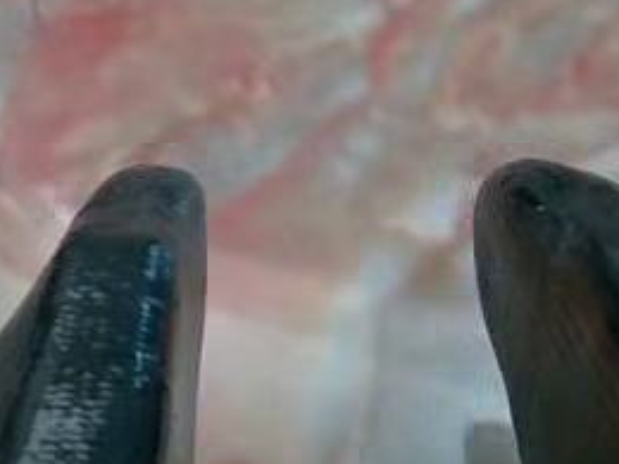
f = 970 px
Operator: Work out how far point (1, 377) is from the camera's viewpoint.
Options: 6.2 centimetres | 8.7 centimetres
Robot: 6.2 centimetres
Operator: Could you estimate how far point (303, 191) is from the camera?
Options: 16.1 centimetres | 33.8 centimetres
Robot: 16.1 centimetres
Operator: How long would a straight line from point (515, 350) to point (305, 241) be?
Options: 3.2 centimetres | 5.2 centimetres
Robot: 5.2 centimetres
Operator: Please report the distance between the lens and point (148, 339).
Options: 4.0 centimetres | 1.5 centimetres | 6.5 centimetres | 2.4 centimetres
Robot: 6.5 centimetres
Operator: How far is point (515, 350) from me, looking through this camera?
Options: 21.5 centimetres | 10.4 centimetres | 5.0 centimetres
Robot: 10.4 centimetres
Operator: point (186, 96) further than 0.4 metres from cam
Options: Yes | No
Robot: No
